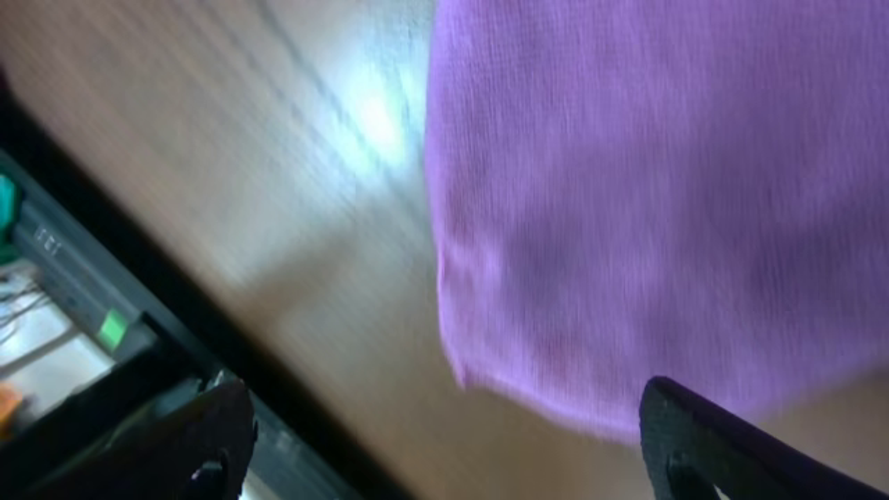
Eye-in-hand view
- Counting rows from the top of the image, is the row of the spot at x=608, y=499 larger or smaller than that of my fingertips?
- The row number is larger for the spot at x=608, y=499.
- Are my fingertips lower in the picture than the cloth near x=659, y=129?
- Yep.
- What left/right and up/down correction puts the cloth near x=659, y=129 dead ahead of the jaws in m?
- Lining up the fingers on the cloth near x=659, y=129 means moving them 0.059 m right and 0.050 m up.
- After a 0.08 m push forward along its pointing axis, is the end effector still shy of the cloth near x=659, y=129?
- nope
